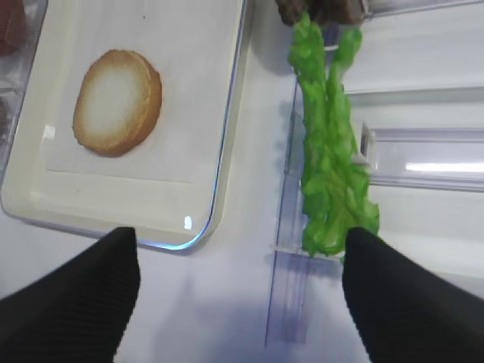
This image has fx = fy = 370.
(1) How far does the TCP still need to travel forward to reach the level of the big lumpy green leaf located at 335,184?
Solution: 2.4 centimeters
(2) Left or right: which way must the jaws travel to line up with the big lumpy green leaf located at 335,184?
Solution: Right
